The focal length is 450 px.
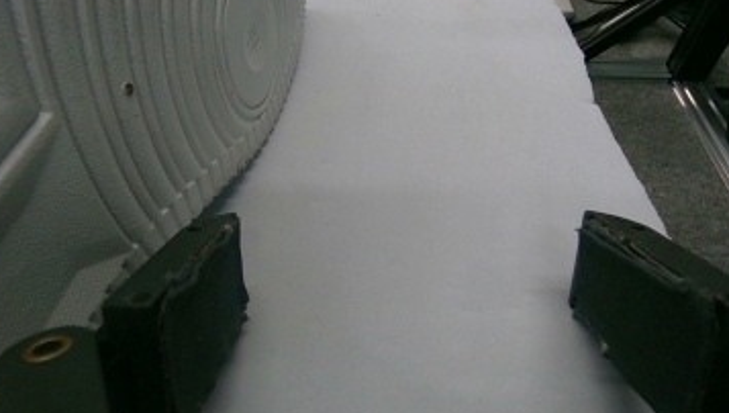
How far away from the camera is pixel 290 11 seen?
0.494ft

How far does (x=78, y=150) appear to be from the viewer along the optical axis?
0.07 m

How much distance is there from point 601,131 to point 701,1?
126.0 cm

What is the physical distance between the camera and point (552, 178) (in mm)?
126

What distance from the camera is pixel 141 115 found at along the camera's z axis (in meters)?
0.09

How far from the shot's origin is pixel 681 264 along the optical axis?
0.224ft

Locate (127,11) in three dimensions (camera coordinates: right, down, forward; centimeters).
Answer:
(-4.3, -3.5, 8.1)

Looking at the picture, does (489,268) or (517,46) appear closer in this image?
(489,268)

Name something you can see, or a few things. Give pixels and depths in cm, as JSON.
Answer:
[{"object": "white mat", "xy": [427, 121], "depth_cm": 14.5}]

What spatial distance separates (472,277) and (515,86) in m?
0.08

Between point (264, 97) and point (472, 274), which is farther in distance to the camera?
point (264, 97)

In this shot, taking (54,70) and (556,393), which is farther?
(556,393)

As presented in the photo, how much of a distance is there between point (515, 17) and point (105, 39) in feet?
0.52

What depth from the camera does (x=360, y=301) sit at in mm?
106

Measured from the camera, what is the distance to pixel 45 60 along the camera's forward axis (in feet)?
0.22

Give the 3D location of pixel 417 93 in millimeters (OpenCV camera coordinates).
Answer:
(18, -39, 154)

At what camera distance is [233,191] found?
0.424 ft

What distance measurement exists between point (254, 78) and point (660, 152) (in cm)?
110.6
